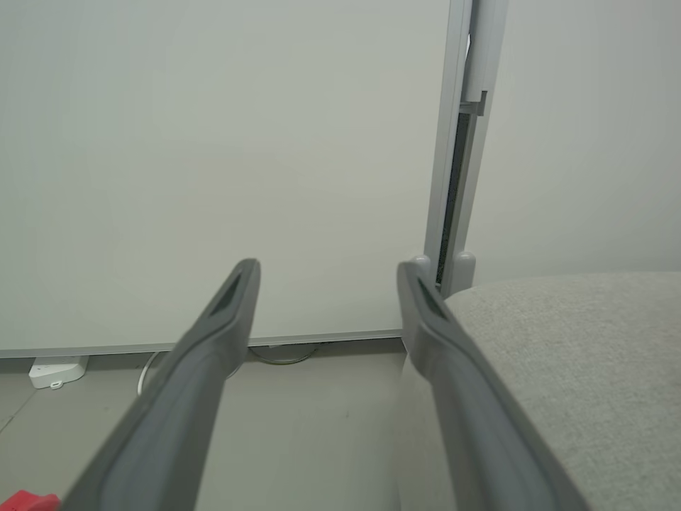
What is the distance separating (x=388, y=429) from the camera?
57.6 centimetres

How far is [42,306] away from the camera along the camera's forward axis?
0.584m

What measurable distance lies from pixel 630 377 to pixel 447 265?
419 millimetres

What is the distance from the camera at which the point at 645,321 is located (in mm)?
259

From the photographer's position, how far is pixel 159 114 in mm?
463

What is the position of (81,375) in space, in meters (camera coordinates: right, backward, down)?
(-0.524, -0.671, 0.242)

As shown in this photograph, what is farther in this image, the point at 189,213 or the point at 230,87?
the point at 189,213

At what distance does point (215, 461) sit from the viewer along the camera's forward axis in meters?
0.526

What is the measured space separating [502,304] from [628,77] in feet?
1.463

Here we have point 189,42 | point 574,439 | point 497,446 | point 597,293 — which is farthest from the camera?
point 189,42

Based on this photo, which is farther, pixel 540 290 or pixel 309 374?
pixel 309 374

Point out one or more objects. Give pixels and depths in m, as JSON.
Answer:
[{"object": "white plug", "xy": [57, 368], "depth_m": 0.649}]

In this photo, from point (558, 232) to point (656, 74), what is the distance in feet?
0.872

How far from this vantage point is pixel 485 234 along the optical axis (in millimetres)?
599

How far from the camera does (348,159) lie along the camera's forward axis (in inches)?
20.30

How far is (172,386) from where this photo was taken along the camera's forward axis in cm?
6.4

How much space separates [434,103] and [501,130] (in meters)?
0.115

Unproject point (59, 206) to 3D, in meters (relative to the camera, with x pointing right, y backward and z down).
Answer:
(-0.428, -0.506, -0.075)
